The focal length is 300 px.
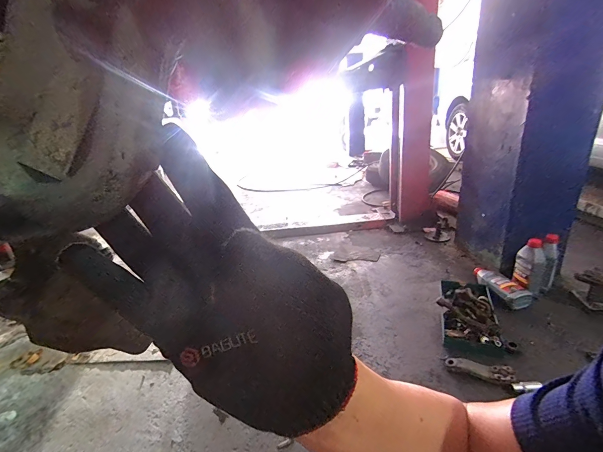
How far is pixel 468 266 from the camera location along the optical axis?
1.535 meters

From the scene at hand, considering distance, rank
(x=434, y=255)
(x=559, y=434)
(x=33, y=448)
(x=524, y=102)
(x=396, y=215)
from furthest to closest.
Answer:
(x=396, y=215) > (x=434, y=255) > (x=524, y=102) > (x=33, y=448) > (x=559, y=434)

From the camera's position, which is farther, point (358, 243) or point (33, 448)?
point (358, 243)

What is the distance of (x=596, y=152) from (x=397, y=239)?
129.0cm

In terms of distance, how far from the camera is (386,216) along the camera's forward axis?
2331mm

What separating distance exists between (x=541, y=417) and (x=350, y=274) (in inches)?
52.87

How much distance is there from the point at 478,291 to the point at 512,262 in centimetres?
22.0

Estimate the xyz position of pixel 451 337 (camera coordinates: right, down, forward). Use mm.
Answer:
(525, 391, 1054)

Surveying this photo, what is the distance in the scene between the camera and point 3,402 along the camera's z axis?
1048 millimetres

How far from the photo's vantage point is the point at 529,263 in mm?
1242

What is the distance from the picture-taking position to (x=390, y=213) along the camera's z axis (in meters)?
2.349

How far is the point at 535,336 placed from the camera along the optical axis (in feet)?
3.442

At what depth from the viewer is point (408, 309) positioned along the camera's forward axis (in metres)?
1.267

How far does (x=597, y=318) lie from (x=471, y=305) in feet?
1.465

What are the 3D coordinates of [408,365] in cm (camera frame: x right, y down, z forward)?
(35.7, 46.7, 100.3)

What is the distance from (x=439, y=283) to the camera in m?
1.379

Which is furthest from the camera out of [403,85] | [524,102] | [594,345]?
[403,85]

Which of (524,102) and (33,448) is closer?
(33,448)

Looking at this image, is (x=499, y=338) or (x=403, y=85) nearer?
(x=499, y=338)

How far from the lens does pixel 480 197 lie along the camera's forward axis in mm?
1478

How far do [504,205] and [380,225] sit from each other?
32.30 inches

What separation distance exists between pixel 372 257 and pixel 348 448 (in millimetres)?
1606

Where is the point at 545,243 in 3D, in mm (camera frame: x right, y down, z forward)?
(991, 71, 1226)
